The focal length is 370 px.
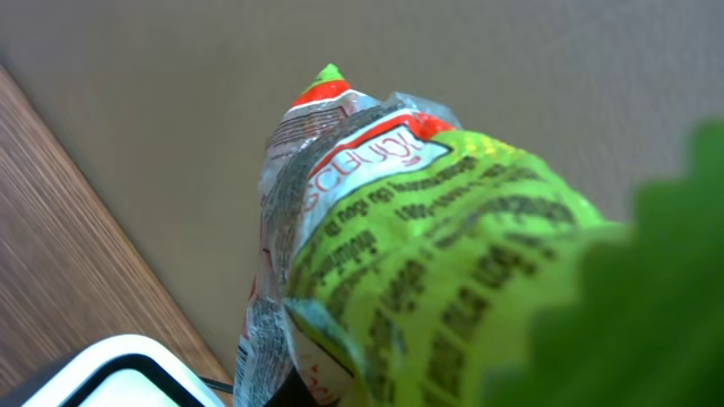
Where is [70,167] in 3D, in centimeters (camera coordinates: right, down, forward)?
(-20.4, -2.4, 25.7)

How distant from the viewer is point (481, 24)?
0.164m

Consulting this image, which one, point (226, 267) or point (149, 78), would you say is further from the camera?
point (226, 267)

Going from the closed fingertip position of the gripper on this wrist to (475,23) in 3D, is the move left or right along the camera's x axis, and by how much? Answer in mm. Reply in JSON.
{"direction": "right", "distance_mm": 53}

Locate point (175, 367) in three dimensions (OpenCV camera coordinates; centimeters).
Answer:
(-8.6, 7.8, 17.2)

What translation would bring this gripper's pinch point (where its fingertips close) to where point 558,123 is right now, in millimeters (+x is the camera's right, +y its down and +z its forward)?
(93, -71, 75)

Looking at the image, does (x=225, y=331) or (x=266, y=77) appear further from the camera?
(x=225, y=331)

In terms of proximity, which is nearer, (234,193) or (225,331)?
(234,193)

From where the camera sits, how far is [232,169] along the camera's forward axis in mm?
228

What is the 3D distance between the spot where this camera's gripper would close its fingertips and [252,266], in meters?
0.174

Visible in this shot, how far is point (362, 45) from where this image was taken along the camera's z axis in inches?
7.15

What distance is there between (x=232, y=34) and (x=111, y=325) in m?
0.201

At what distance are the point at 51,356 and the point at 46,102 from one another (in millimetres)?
167

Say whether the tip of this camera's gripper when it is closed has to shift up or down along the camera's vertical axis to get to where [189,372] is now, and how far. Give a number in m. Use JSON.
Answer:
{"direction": "down", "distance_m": 0.049}

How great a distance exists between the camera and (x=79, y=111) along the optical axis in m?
0.244

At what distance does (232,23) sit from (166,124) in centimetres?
7.9

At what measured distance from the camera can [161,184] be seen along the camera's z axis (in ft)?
0.815

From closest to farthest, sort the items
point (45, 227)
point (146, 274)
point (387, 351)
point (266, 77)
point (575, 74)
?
point (387, 351), point (575, 74), point (266, 77), point (45, 227), point (146, 274)

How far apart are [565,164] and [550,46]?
5.4 cm

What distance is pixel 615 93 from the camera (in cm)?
15.9

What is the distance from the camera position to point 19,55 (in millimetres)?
241

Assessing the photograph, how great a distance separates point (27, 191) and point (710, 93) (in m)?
0.364

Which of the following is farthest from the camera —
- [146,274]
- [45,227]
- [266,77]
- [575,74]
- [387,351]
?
[146,274]

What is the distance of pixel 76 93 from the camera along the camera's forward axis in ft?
0.786

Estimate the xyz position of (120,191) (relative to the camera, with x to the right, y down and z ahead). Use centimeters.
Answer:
(-17.0, -0.8, 26.0)

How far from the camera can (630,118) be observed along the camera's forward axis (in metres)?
0.161

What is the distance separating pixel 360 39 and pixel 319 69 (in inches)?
1.04
